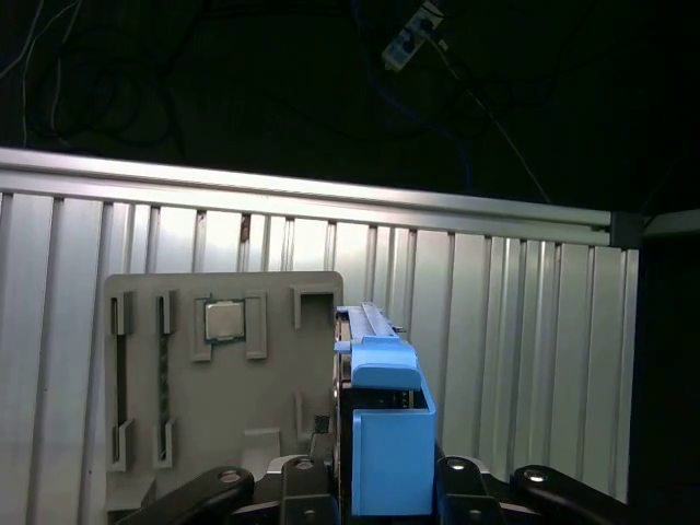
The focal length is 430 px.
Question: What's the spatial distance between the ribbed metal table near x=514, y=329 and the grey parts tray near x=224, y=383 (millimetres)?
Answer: 289

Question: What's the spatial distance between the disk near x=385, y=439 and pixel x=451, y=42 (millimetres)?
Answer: 1440

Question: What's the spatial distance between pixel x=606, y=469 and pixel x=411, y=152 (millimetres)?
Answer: 1003

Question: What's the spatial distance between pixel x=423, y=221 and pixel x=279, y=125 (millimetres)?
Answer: 906

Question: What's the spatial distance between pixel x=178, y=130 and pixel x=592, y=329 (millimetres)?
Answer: 1109

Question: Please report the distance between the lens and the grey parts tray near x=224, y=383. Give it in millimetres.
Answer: 383

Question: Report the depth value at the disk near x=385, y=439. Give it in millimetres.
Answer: 107

